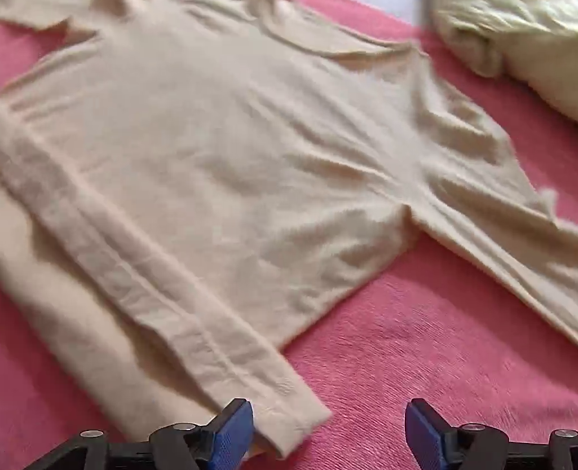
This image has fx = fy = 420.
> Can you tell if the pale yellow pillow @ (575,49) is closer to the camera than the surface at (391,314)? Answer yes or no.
No.
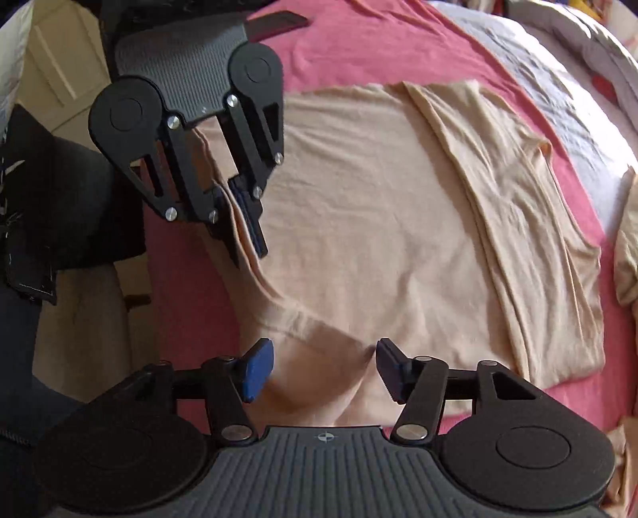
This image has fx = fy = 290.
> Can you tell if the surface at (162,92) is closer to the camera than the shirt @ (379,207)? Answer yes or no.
Yes.
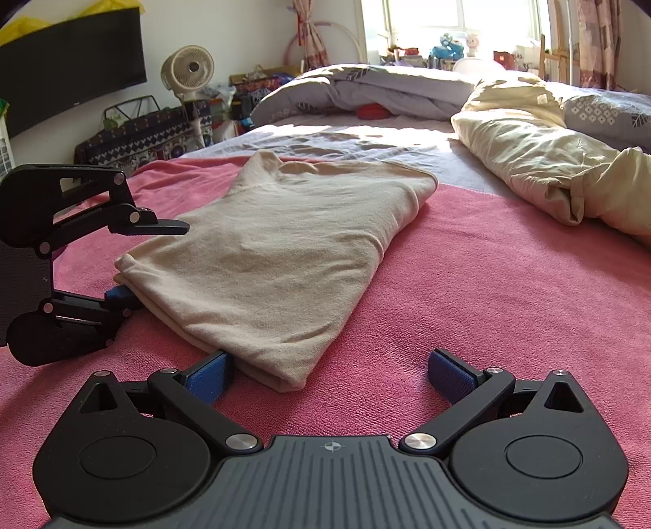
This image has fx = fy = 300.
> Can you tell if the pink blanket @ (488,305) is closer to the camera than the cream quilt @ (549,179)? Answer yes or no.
Yes.
